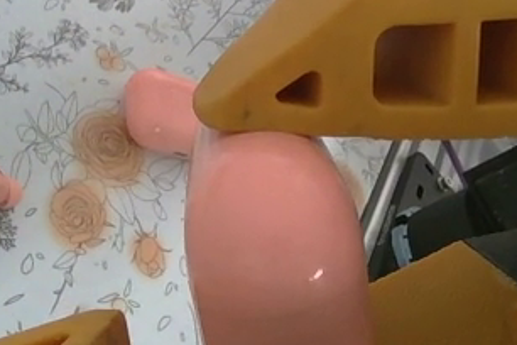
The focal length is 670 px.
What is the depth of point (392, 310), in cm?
12.0
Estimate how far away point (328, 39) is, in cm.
8.2
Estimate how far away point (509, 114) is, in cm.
8.3
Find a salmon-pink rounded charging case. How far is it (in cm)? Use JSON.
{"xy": [272, 230], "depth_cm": 7.3}
